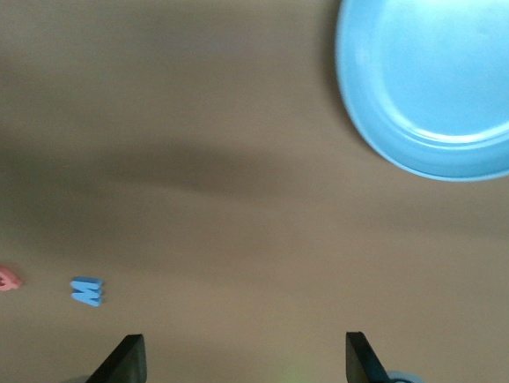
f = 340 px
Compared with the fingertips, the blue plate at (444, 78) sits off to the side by 0.14 m to the right.
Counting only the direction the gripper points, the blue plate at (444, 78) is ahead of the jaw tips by 0.09 m.
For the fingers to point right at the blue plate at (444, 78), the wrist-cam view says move up.
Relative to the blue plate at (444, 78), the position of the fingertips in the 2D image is lower.
